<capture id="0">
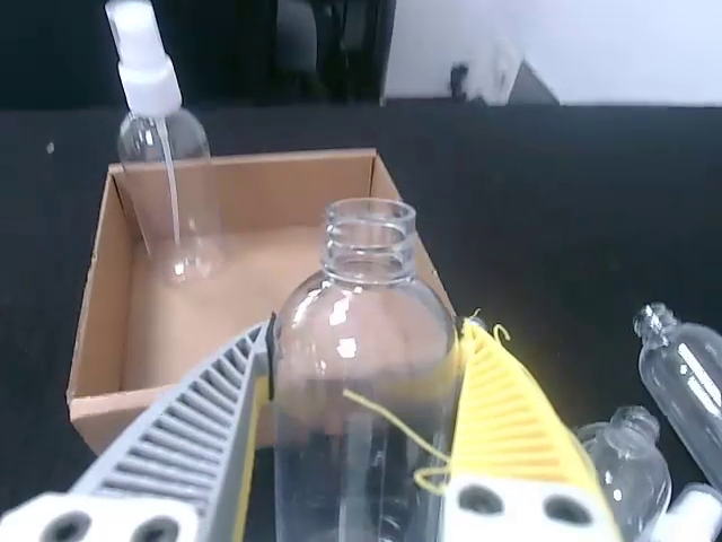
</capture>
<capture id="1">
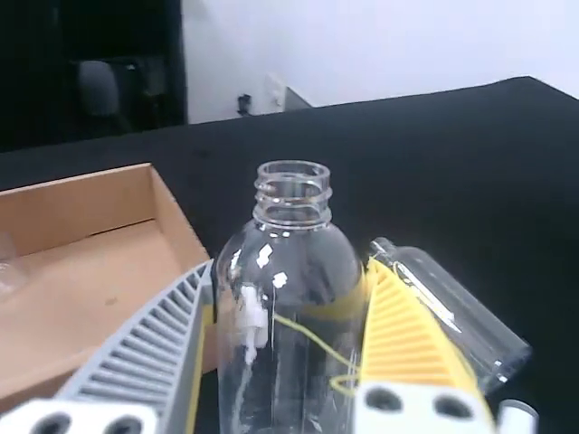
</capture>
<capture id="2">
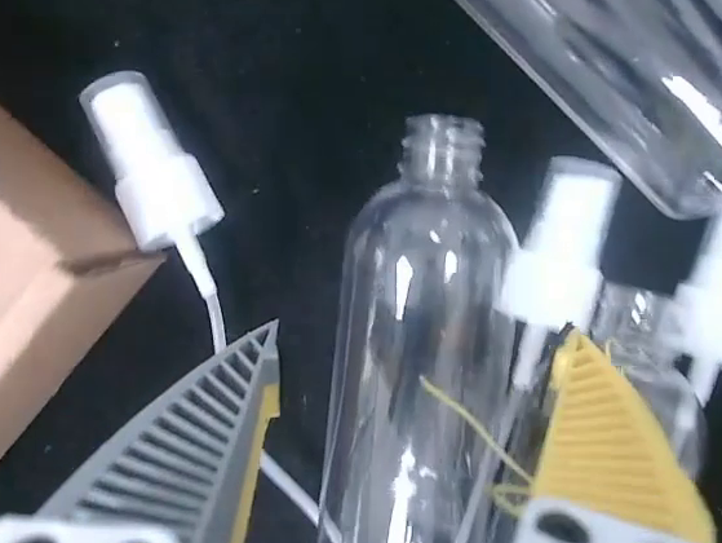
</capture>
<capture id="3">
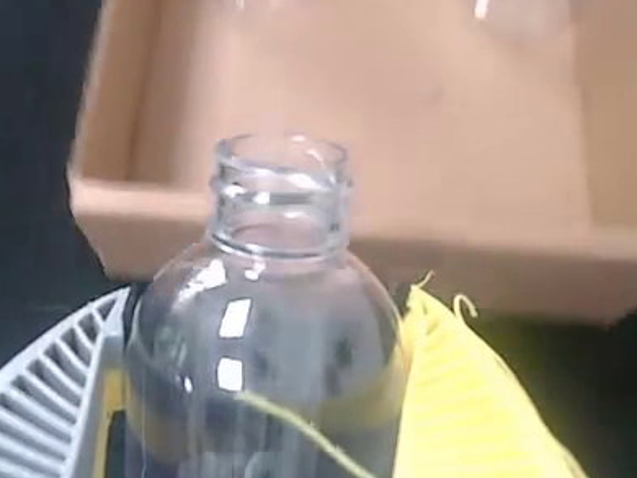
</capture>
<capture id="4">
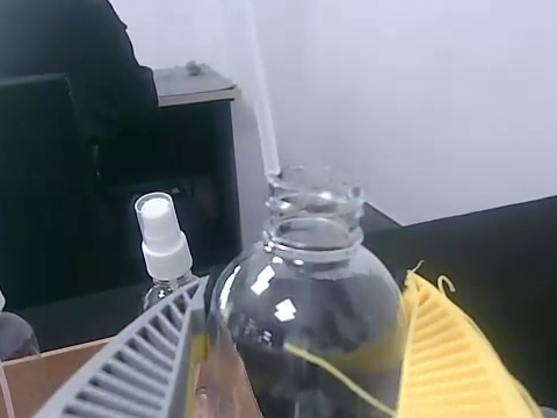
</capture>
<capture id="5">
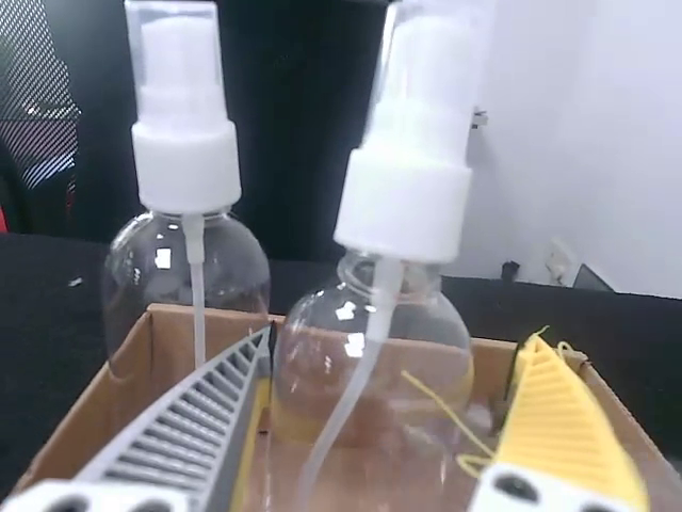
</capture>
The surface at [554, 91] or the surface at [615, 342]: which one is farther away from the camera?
The surface at [554, 91]
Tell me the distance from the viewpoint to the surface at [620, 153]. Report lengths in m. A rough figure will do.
1.00 m
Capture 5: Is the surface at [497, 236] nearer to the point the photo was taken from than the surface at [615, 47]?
No
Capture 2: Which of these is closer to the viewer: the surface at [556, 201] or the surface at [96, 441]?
The surface at [556, 201]
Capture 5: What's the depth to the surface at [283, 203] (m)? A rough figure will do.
0.47 m
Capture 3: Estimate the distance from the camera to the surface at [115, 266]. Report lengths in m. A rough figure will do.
0.23 m
